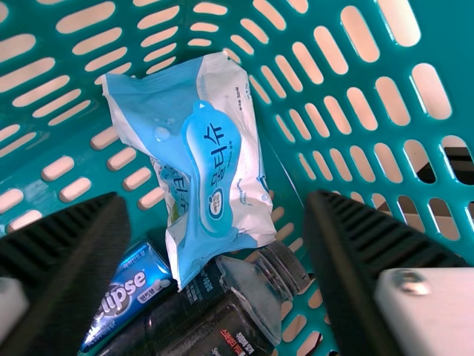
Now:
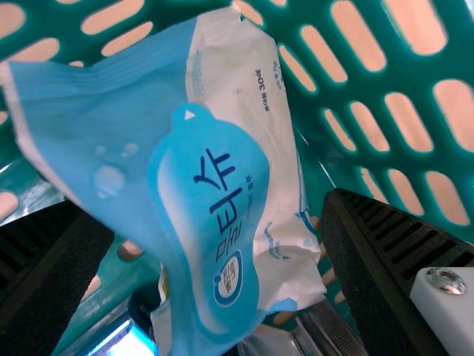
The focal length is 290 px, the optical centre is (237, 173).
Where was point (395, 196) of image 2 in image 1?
[317, 170]
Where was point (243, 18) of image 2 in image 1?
[229, 58]
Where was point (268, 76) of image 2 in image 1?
[242, 91]
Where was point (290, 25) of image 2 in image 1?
[255, 65]
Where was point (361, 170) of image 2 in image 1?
[299, 154]
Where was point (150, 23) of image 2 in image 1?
[174, 57]
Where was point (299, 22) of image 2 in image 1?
[260, 64]
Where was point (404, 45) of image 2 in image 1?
[309, 79]
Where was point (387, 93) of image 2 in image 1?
[305, 104]
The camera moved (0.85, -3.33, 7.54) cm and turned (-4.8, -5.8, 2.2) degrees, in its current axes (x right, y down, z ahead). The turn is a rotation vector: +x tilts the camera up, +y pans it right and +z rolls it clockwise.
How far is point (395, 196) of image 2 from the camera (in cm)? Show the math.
Match in image 1: (317, 170)
Lens distortion: small
Without the rotation = (317, 170) rotated by (4.8, 5.8, -2.2) degrees = (349, 141)
Disparity in y = 141 − 196 = -55 px
Pixels from centre = 141 − 173 = -32 px
Depth = (focal length × move down − pixels from centre × move ahead) ÷ disparity = (290 × (-3.33) − (-32) × 7.54) ÷ (-55) = (-965.7 − (-241.28)) ÷ (-55) = -724.42 ÷ (-55) = 13.2 cm
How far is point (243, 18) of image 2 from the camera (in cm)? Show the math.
Match in image 1: (229, 58)
Lens distortion: small
Without the rotation = (229, 58) rotated by (4.8, 5.8, -2.2) degrees = (254, 28)
Disparity in x = 254 − 243 = 11 px
Pixels from centre = 254 − 237 = 17 px
Depth = (focal length × move right − pixels from centre × move ahead) ÷ disparity = (290 × 0.85 − 17 × 7.54) ÷ 11 = (246.5 − 128.18) ÷ 11 = 118.32 ÷ 11 = 10.8 cm
